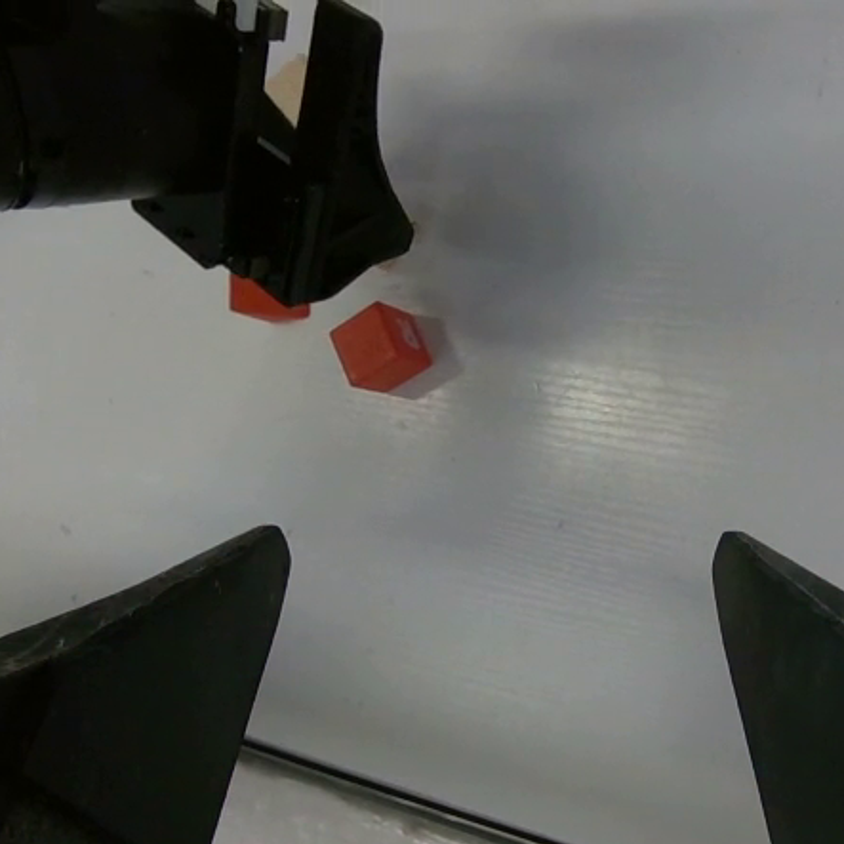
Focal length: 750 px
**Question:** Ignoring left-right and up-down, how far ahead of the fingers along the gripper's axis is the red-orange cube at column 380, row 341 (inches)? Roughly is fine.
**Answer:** Approximately 7in.

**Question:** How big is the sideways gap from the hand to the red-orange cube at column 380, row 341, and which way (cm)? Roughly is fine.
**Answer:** 6cm left, approximately.

